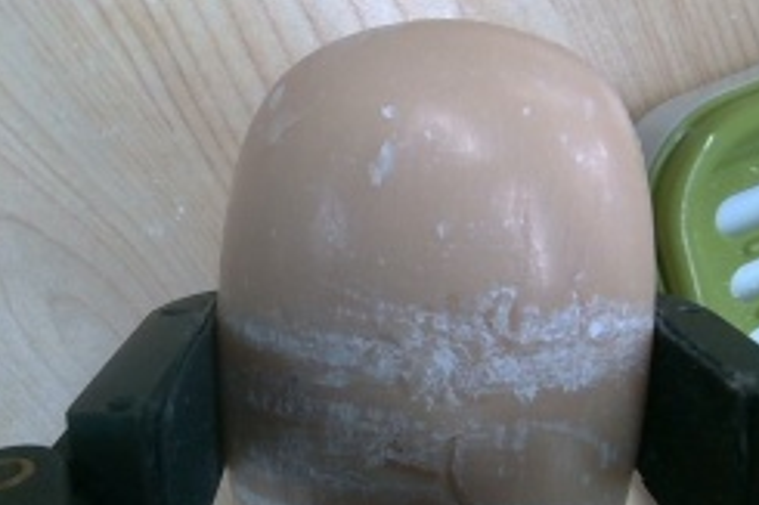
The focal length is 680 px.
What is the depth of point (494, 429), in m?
0.07
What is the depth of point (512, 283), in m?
0.07
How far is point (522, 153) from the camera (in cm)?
6.5
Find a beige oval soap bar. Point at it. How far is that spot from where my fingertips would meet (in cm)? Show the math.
Where the fingertips would meet: at (439, 357), depth ≈ 11.2 cm
Beige oval soap bar: at (435, 283), depth ≈ 6.5 cm
Ahead = object depth - fingertip depth = 6.5 - 11.2 = -4.7 cm
Right of the fingertips ≈ -0.4 cm
Down from the fingertips ≈ -1.0 cm
Straight-line distance = √(ahead² + right² + down²) = √((-4.7)² + (-0.4)² + (-1.0)²) = 4.8 cm
